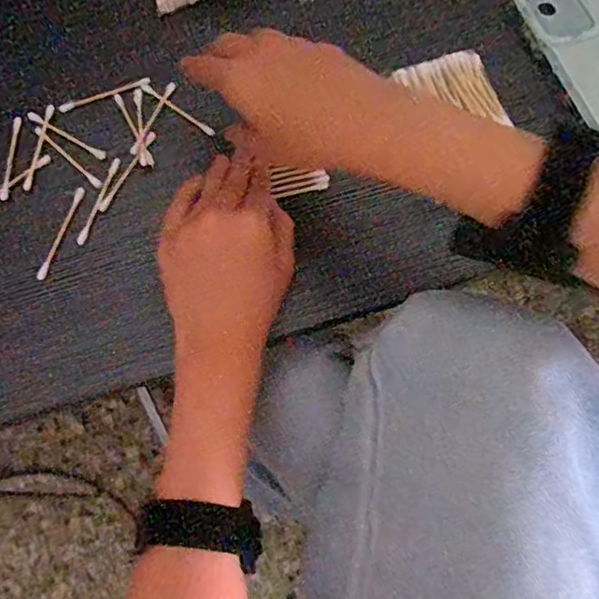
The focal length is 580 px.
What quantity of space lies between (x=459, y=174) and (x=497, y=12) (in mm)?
247

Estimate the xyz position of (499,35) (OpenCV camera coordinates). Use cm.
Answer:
(14.9, -20.0, 44.6)

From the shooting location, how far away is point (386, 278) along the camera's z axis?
1.149 feet

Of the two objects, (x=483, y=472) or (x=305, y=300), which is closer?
(x=483, y=472)

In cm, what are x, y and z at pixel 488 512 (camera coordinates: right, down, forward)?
(8.4, 9.6, 27.2)

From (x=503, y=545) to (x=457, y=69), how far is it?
1.006 ft

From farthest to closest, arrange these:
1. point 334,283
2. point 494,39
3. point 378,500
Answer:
1. point 494,39
2. point 334,283
3. point 378,500

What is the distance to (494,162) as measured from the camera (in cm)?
26.7

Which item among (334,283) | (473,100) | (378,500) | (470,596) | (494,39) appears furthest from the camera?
(494,39)

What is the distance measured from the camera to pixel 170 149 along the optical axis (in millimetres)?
401

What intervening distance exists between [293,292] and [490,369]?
0.130 m

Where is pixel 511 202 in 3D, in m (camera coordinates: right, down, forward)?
(0.092, -0.043, 0.261)

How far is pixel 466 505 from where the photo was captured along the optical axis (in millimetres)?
275

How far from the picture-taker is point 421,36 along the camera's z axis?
0.459m

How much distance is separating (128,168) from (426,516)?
0.937ft

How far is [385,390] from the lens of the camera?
30.8cm

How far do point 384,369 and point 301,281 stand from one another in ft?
0.274

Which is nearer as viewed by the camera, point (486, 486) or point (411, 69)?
point (486, 486)

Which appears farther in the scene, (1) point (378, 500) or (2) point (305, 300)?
(2) point (305, 300)

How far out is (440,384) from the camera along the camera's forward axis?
28.8cm

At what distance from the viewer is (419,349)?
298 millimetres

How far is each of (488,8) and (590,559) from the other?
1.246ft

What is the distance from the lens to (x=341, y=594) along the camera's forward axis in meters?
0.305
